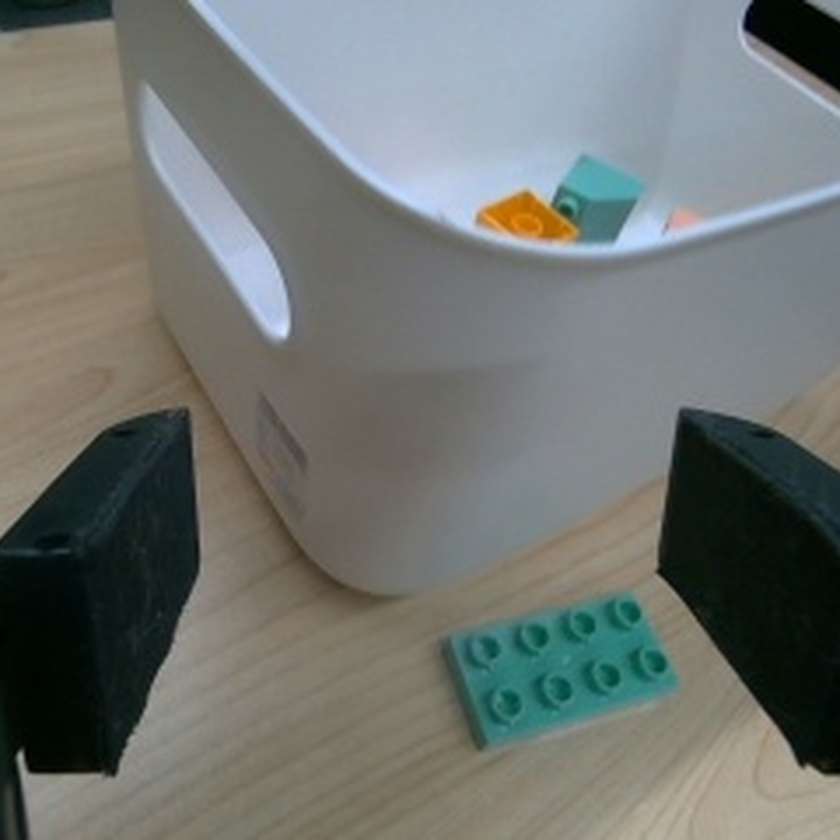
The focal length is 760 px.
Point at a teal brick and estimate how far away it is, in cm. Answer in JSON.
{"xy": [572, 663], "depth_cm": 22.2}
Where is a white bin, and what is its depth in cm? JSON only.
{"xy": [453, 369], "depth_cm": 13.5}
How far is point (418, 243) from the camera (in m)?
0.116
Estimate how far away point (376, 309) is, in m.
0.132
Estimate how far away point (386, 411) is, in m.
0.152
